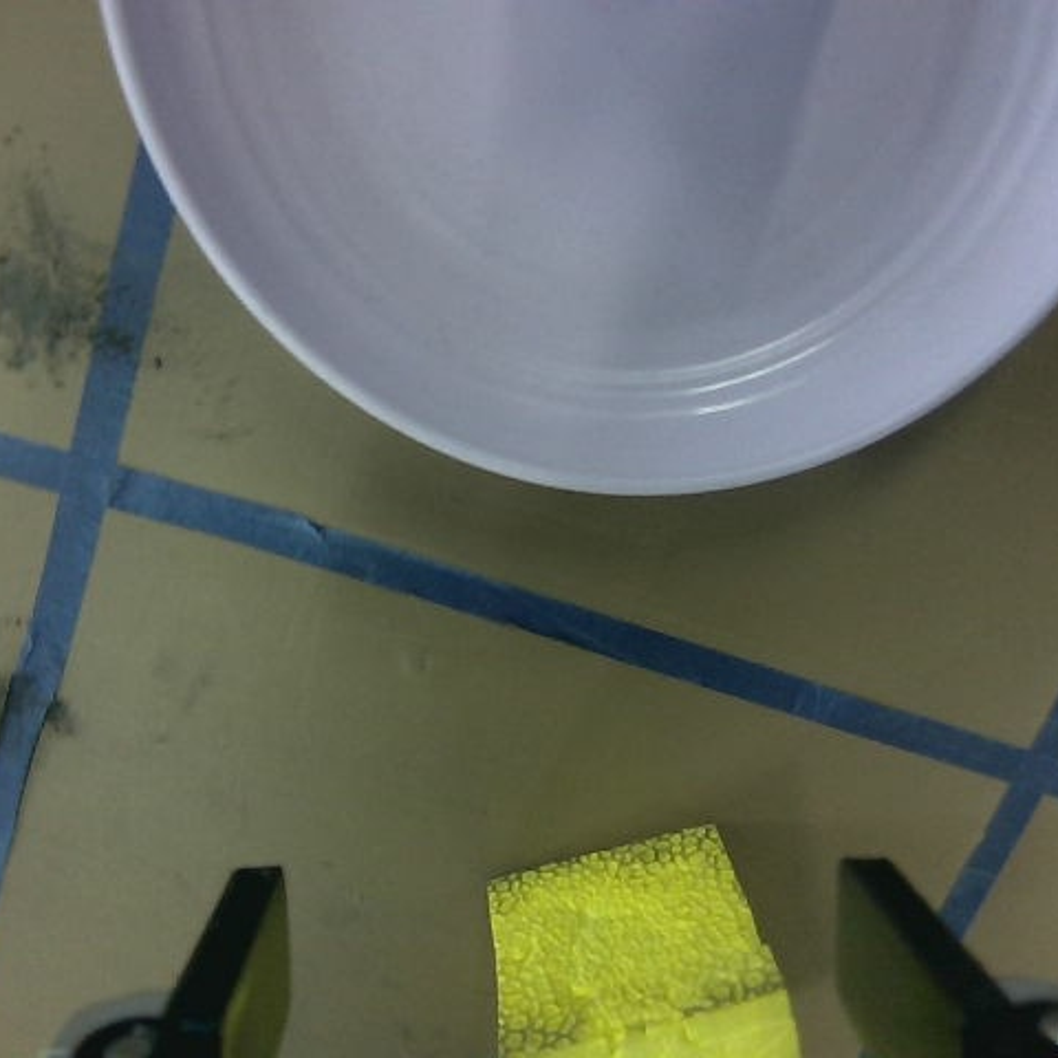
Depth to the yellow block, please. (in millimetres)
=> 222 millimeters.
